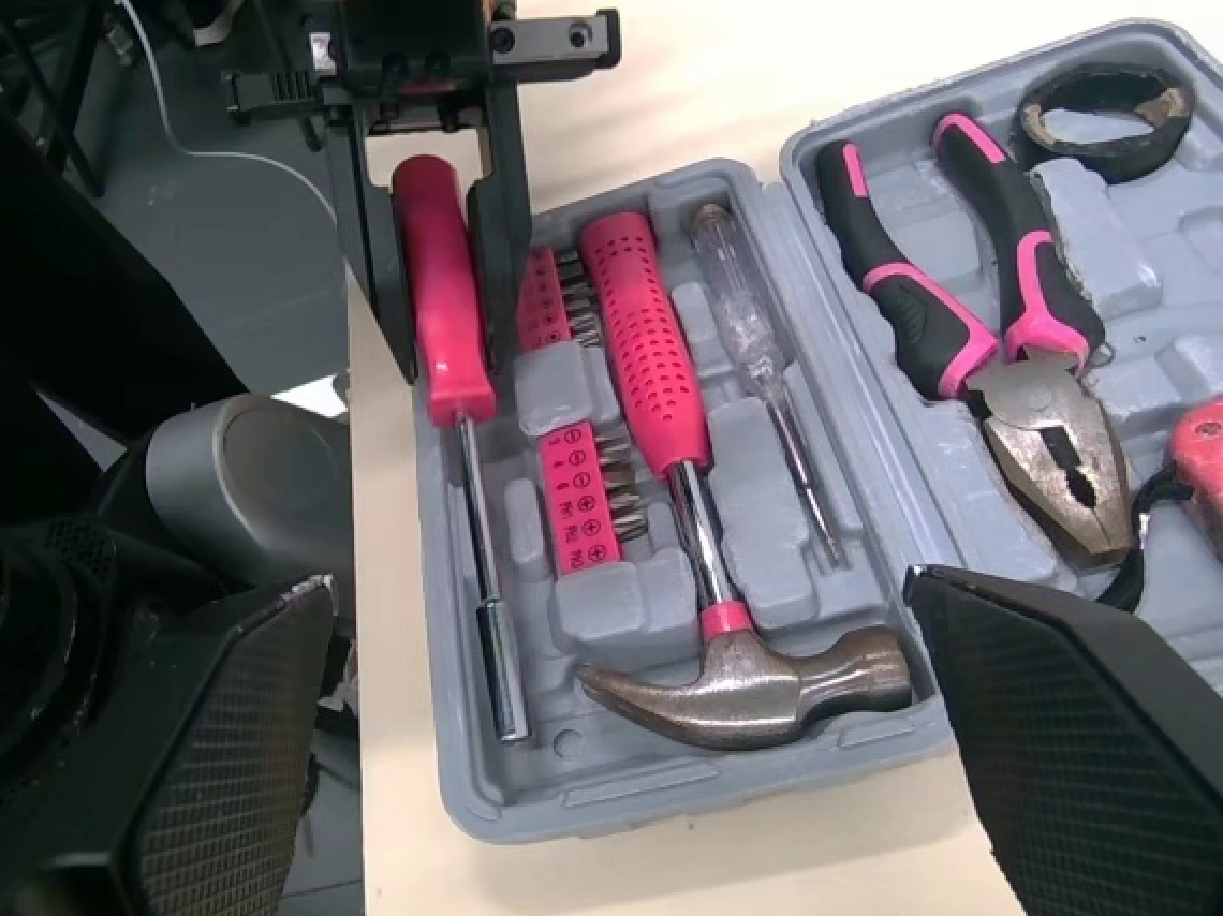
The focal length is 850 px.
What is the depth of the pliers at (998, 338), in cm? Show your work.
Actual size ≈ 4.7 cm
Opposite edges: (912, 383), (1080, 296)
Size in pixels = √((1080 − 912)² + (383 − 296)²) = 189 px
Distance from the camera = focal length × actual size / size in pixels = 850 × 4.7 / 189 = 21.1 cm
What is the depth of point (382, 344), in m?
0.295
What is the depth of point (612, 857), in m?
0.193
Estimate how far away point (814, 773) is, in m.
0.176
